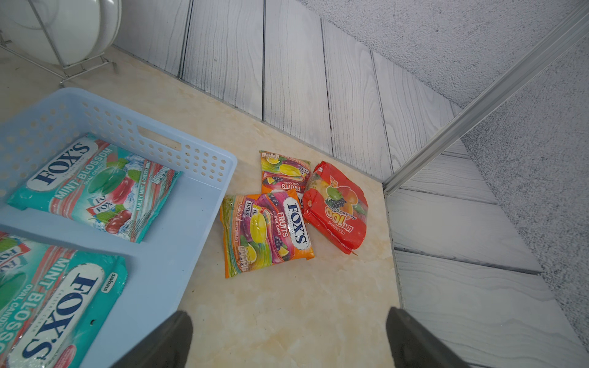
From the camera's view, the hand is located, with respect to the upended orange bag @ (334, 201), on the left.
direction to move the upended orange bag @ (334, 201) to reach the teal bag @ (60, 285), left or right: left
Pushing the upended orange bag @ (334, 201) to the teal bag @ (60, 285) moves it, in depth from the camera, closer
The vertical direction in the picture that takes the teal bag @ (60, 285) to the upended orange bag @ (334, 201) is up.
